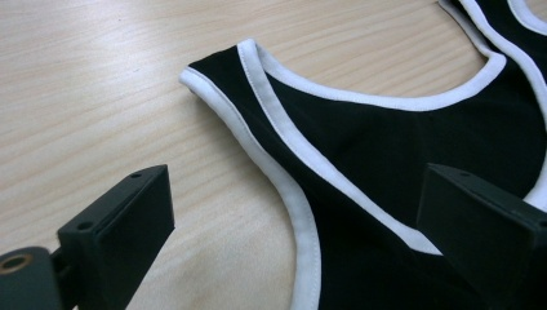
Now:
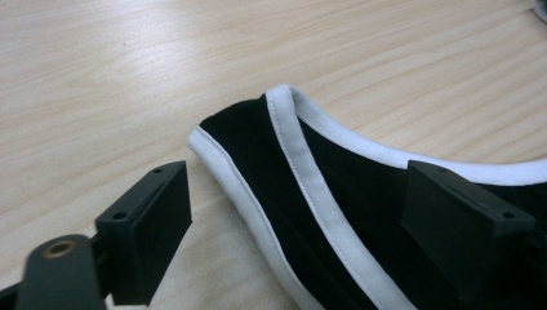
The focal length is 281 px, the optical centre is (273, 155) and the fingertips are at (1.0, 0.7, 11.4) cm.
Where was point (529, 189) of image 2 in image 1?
[425, 113]
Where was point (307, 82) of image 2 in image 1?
[269, 47]
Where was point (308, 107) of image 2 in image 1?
[269, 60]
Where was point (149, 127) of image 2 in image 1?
[146, 77]
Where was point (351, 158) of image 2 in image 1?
[303, 95]
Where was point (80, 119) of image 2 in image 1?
[87, 72]
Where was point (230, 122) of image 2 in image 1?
[211, 64]
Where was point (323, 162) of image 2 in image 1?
[281, 94]
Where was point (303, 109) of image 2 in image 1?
[265, 61]
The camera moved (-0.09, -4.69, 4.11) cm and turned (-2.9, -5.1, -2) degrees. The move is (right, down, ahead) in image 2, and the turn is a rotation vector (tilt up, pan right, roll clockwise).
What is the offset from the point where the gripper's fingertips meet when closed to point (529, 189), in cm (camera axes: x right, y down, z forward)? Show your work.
Same point in image 1: (425, 113)
Lens distortion: small
Corrected for the turn = (425, 113) rotated by (2.9, 5.1, 2) degrees = (462, 102)
Disparity in y = 102 - 189 = -87 px
Pixels from centre = 102 - 155 = -53 px
Depth = (focal length · move down - pixels from centre · move ahead) / disparity = (281 · (-4.69) - (-53) · 4.11) / (-87) = (-1317.89 - (-217.83)) / (-87) = -1100.06 / (-87) = 12.6 cm
Right of the camera = (x - centre x) · depth / focal length = (529 - 273) · 12.6 / 281 = 11.5 cm
Down from the camera = (y - centre y) · depth / focal length = (189 - 155) · 12.6 / 281 = 1.5 cm
Offset = (right, down, depth) - fingertips = (11.5, 1.5, 12.6) - (1.0, 0.7, 11.4) = (10.5, 0.8, 1.2) cm
Between the fingers? no
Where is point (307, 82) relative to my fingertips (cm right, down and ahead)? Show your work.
Same point in image 1: (269, 47)
Lens distortion: small
Corrected for the turn = (269, 47) rotated by (2.9, 5.1, 2) degrees = (298, 30)
Disparity in y = 30 - 82 = -52 px
Pixels from centre = 30 - 155 = -125 px
Depth = (focal length · move down - pixels from centre · move ahead) / disparity = (281 · (-4.69) - (-125) · 4.11) / (-52) = (-1317.89 - (-513.75)) / (-52) = -804.14 / (-52) = 15.5 cm
Right of the camera = (x - centre x) · depth / focal length = (307 - 273) · 15.5 / 281 = 1.9 cm
Down from the camera = (y - centre y) · depth / focal length = (82 - 155) · 15.5 / 281 = -4.0 cm
Offset = (right, down, depth) - fingertips = (1.9, -4.0, 15.5) - (1.0, 0.7, 11.4) = (0.9, -4.7, 4.1) cm
Between the fingers? no
